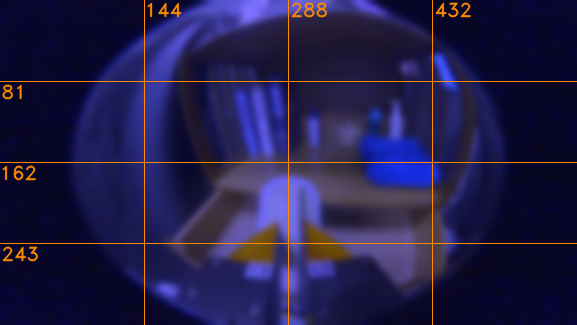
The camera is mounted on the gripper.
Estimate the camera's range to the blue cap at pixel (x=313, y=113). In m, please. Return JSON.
{"result_m": 0.439}
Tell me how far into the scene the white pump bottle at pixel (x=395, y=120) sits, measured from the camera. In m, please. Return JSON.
{"result_m": 0.354}
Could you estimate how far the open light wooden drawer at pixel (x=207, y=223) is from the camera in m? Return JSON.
{"result_m": 0.293}
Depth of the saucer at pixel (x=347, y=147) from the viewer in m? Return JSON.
{"result_m": 0.441}
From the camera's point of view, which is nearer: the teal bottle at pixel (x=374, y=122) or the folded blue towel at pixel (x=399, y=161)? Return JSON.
{"result": "folded blue towel"}
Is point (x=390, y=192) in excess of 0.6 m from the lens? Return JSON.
{"result": false}
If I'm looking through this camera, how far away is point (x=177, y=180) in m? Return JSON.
{"result_m": 0.481}
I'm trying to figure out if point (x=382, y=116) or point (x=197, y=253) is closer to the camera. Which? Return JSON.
{"result": "point (x=197, y=253)"}
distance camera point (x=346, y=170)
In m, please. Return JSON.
{"result_m": 0.341}
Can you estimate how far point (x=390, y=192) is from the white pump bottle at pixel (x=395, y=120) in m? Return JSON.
{"result_m": 0.281}
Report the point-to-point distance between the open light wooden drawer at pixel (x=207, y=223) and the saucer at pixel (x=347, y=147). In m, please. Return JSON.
{"result_m": 0.471}
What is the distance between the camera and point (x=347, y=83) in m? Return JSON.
{"result_m": 0.412}
